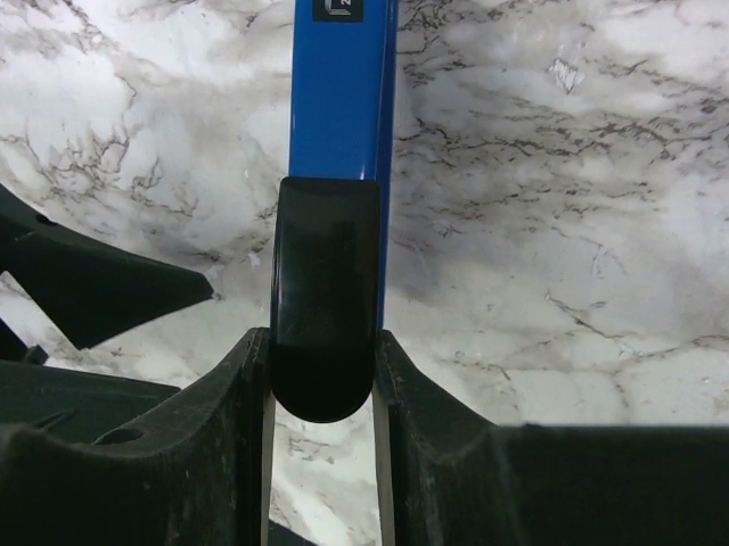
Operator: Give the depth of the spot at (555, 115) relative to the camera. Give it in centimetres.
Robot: Roughly 17.3 centimetres from the viewpoint.
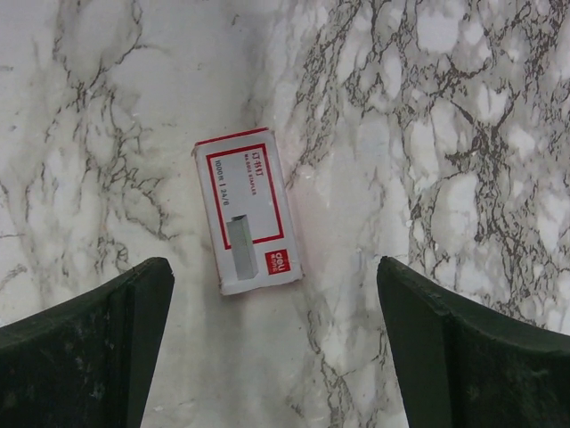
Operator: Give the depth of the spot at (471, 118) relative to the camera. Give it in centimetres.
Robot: Roughly 19.0 centimetres from the viewpoint.
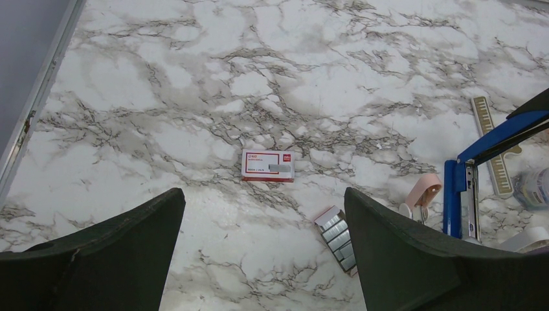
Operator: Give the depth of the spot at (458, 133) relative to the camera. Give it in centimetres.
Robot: Roughly 41.0 centimetres from the viewpoint.
